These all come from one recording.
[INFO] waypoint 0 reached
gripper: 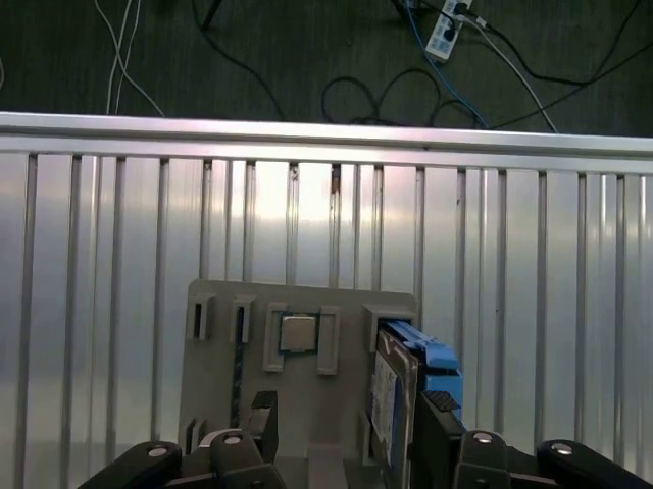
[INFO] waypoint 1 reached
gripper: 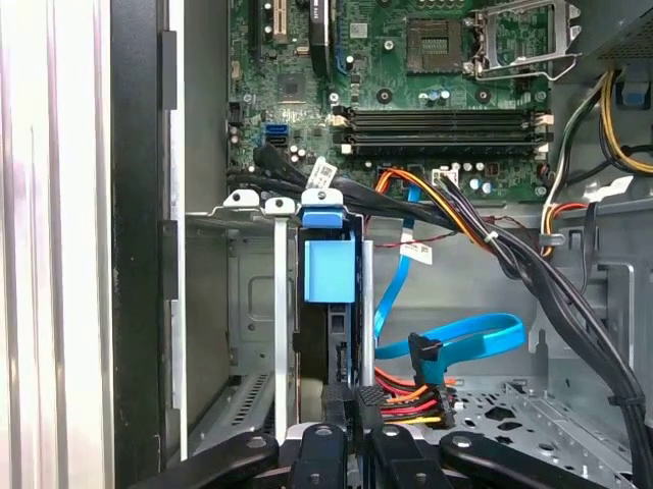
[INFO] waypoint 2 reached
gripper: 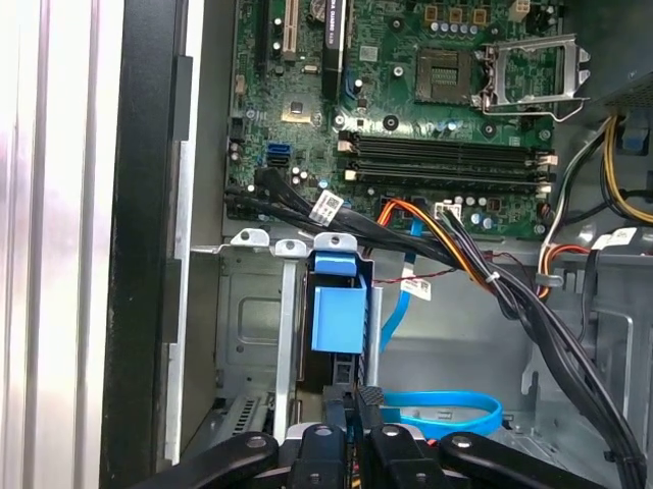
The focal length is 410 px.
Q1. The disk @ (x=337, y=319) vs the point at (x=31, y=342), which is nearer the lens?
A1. the disk @ (x=337, y=319)

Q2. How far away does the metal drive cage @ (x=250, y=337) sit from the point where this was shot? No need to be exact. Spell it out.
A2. thirty-two centimetres

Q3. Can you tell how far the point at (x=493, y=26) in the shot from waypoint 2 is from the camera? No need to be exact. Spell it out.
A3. thirty centimetres

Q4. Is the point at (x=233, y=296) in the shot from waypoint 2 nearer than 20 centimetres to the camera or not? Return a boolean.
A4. false

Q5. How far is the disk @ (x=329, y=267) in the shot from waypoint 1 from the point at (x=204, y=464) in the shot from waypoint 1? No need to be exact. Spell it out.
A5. nine centimetres

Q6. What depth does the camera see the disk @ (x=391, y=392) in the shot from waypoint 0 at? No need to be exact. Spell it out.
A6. twenty-seven centimetres

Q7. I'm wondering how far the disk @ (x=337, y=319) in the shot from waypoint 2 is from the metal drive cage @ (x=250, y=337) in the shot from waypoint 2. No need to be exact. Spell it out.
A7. seventeen centimetres

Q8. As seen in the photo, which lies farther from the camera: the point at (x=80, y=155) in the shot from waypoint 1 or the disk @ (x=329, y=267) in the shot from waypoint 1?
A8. the point at (x=80, y=155) in the shot from waypoint 1

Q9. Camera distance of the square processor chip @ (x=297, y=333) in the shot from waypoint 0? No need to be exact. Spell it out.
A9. thirty-six centimetres

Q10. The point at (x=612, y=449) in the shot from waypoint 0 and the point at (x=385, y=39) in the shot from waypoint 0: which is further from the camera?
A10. the point at (x=385, y=39) in the shot from waypoint 0

